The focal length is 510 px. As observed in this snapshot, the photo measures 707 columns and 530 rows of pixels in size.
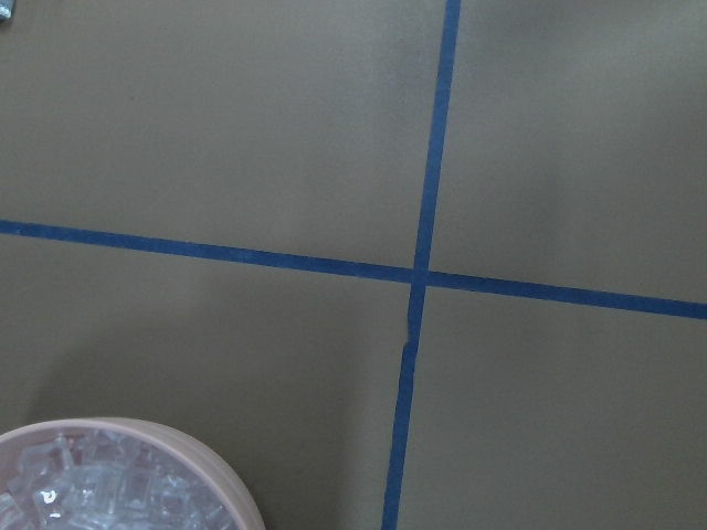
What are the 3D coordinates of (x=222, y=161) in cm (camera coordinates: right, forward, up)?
(-9.3, 36.0, 7.2)

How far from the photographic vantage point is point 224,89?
363 mm

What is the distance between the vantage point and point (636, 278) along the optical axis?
334 mm

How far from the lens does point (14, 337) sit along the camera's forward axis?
0.365 meters

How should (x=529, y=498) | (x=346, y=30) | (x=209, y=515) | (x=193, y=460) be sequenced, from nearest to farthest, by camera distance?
(x=193, y=460), (x=209, y=515), (x=529, y=498), (x=346, y=30)

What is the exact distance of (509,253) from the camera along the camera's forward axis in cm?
34.1

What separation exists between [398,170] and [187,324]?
0.181 m

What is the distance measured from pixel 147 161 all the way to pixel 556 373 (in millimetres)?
317

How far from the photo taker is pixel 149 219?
14.25 inches

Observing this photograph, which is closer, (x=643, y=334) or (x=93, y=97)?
(x=643, y=334)

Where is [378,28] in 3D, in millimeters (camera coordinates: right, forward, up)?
(16, 357, 164)

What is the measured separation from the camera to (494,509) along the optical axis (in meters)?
0.333

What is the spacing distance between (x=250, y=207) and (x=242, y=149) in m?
0.041

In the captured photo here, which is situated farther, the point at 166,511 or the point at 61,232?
the point at 61,232

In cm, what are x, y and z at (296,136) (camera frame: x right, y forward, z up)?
(-4.1, 35.7, 8.9)

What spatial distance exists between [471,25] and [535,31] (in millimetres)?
43

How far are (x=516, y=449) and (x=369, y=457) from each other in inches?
3.79

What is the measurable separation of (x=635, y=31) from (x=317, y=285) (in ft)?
0.901

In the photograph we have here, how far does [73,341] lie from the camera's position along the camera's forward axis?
36.1 centimetres

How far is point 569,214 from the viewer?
1.114 ft

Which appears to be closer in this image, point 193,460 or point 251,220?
point 193,460

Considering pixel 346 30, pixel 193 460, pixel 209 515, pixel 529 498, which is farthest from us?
pixel 346 30

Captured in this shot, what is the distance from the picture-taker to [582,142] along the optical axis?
1.119 ft
